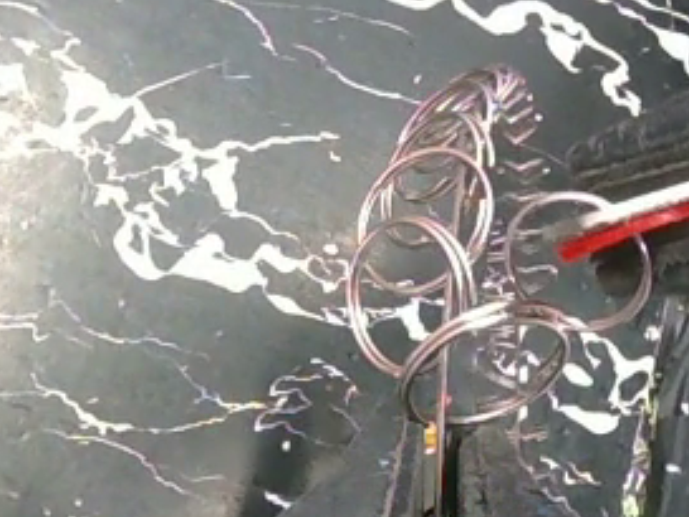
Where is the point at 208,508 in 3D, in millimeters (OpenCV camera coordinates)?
(-44, 82, 327)

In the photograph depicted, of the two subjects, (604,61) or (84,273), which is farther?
(604,61)

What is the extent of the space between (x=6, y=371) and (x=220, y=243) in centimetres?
8.1

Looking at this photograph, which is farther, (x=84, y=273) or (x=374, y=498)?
(x=84, y=273)

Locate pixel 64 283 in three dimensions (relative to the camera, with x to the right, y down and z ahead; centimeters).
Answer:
(-8.9, 0.8, 32.8)

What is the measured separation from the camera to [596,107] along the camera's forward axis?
416 millimetres

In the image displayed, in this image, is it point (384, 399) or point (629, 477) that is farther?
point (629, 477)

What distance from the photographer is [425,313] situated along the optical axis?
1.209 feet

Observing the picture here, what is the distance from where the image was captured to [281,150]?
0.36 meters

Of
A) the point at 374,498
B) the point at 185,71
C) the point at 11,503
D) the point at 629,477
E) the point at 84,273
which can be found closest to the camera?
the point at 374,498

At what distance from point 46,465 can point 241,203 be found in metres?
0.11

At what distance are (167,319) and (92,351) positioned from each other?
2.6 cm

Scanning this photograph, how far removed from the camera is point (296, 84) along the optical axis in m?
0.37

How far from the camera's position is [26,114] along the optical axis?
33.6cm

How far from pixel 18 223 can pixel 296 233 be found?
0.09 meters

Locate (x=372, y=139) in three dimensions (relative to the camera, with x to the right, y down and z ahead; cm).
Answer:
(1.1, -4.4, 37.7)

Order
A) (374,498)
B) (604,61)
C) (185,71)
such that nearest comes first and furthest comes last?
(374,498)
(185,71)
(604,61)

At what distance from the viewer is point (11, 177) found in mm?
330

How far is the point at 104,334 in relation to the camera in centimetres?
32.9

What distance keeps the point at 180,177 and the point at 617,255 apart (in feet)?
0.81

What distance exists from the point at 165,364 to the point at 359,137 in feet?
0.37

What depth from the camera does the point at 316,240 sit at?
360 mm

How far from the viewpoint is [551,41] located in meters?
0.41
